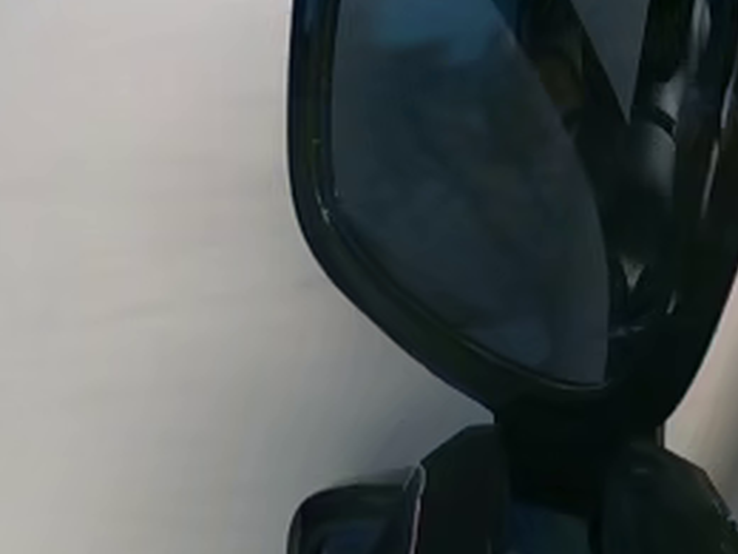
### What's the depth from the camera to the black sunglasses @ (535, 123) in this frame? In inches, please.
4.4 inches

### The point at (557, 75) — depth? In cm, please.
10.9 centimetres

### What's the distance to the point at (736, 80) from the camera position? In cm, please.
10.1 centimetres

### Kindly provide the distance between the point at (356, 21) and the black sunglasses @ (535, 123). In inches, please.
0.8 inches

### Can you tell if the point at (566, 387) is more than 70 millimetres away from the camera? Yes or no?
Yes

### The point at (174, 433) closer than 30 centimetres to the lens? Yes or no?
Yes

